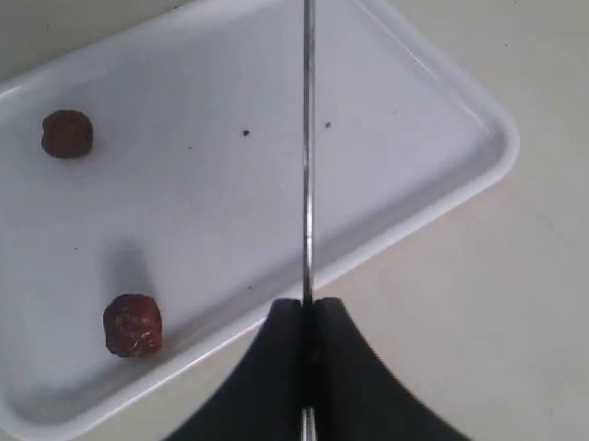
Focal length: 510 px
how far away is the tray near (438, 99) from the camera in this shot
(Unit: meters) Leave out the unit.
0.271
At what distance from the camera does the point at (438, 434) appear? (Unit: meters) Leave out the unit.
0.068
Which is nearer in depth, the point at (363, 429) or the point at (116, 382)?
point at (363, 429)
What's nearer the camera in this picture, the point at (438, 250) or the point at (45, 431)?
point at (45, 431)
